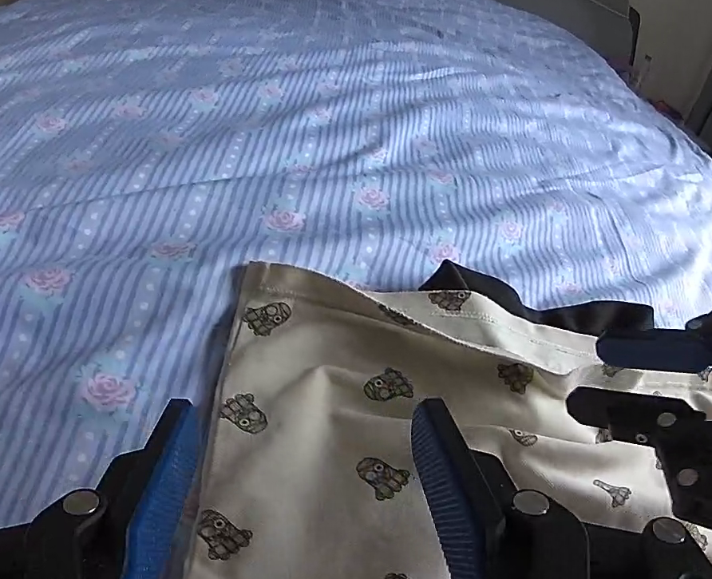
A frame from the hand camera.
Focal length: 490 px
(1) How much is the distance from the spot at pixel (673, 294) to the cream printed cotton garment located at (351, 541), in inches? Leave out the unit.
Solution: 13.6
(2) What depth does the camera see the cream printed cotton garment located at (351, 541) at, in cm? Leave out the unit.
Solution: 16.5
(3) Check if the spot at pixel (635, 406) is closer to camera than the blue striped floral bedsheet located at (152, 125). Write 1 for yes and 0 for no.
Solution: 1
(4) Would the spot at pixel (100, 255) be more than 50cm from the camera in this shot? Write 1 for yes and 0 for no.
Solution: 0
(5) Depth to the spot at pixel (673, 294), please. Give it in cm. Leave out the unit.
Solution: 35.8
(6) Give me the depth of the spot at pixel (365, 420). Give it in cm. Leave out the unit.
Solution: 20.6
